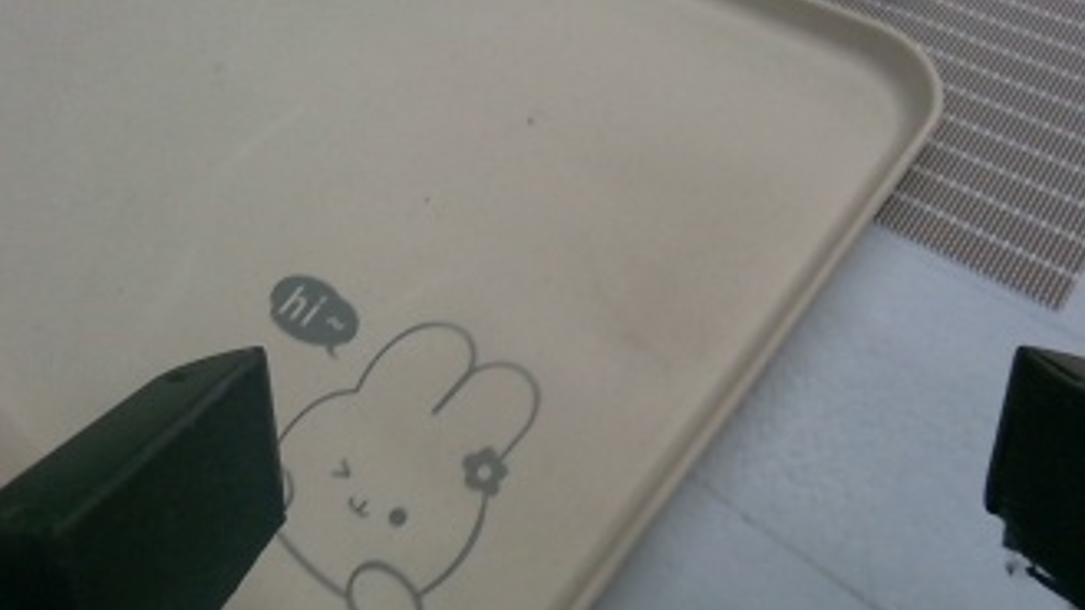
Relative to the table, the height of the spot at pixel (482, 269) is 0 mm.
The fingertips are 74 mm off the table.
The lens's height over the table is 176 mm.
